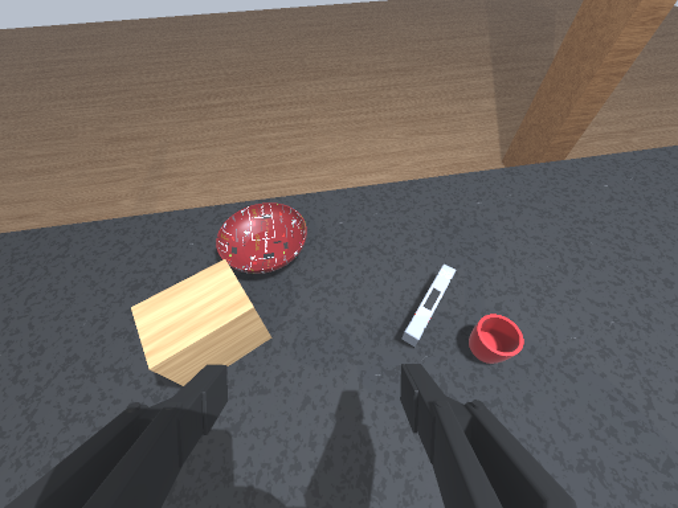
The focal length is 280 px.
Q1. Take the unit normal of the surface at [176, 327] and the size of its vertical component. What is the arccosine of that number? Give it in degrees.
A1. 0 deg

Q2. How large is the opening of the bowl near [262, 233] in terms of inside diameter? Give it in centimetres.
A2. 10 cm

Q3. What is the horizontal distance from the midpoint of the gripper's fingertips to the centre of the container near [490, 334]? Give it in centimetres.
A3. 15 cm

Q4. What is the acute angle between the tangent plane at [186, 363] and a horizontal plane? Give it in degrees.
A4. 90 deg

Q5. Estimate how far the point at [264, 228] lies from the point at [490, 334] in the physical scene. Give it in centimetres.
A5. 27 cm

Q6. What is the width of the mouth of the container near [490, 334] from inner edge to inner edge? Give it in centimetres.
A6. 3 cm

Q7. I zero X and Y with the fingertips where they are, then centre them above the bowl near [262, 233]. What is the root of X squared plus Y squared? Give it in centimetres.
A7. 18 cm

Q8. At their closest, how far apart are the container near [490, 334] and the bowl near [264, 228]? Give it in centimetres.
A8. 18 cm

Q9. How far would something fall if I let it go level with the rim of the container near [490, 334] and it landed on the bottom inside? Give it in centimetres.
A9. 3 cm

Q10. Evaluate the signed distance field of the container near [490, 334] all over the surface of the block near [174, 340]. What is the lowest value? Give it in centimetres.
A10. 18 cm

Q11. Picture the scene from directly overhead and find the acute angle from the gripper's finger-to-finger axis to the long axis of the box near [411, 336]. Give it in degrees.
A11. 55 deg

